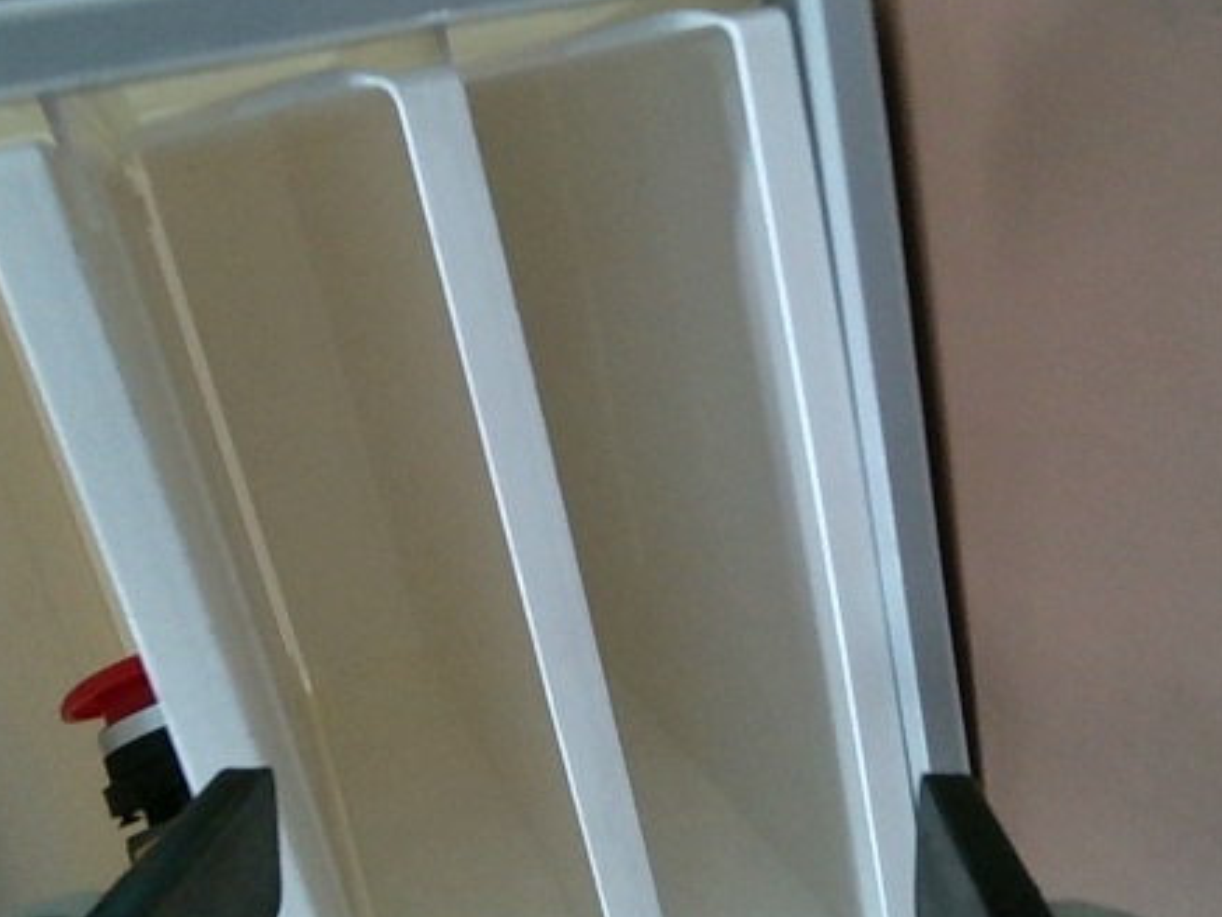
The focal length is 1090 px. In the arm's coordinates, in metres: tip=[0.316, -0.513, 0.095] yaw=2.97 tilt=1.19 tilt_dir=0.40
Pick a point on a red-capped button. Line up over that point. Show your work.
Red-capped button: pixel (113, 691)
Spot straight below the gripper: (1113, 612)
Gap right in the picture ≈ -0.102 m
Gap up in the picture ≈ -0.035 m
Picture right, in the arm's axes = (cos(yaw), sin(yaw)) = (cos(2.97), sin(2.97)) = (-0.985, 0.171)
Picture up, in the arm's axes = (-sin(yaw), cos(yaw)) = (-0.171, -0.985)
Move = gap right × picture right + gap up × picture up = -0.102 × (-0.985, 0.171) + (-0.035) × (-0.171, -0.985) = (0.106, 0.017) m
Goal = tip + move = (0.316, -0.513) + (0.106, 0.017) = (0.422, -0.496) m
Length of the move = √(0.106² + 0.017²) = 0.107 m
Already lined up (within 0.02 m)? 0.107 ≥ 0.02, so no
